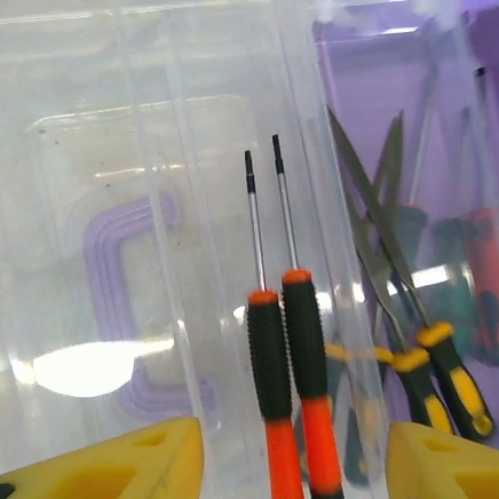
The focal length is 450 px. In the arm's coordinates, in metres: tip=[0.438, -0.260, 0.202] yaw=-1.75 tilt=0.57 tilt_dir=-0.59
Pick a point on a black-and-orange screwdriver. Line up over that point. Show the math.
Black-and-orange screwdriver: pixel (268, 348)
Going straight down, the gripper lands at: (250, 387)
Gap right in the image ≈ 0.006 m
Gap up in the image ≈ 0.013 m
Image right, in the arm's axes = (cos(yaw), sin(yaw)) = (cos(-1.75), sin(-1.75)) = (-0.178, -0.984)
Image up, in the arm's axes = (-sin(yaw), cos(yaw)) = (0.984, -0.178)
Move = gap right × image right + gap up × image up = 0.006 × (-0.178, -0.984) + 0.013 × (0.984, -0.178) = (0.012, -0.008) m
Target = tip + move = (0.438, -0.260) + (0.012, -0.008) = (0.450, -0.268) m
Distance to move = √(0.012² + (-0.008)²) = 0.014 m
Already lined up (within 0.02 m)? 0.014 < 0.02, so yes
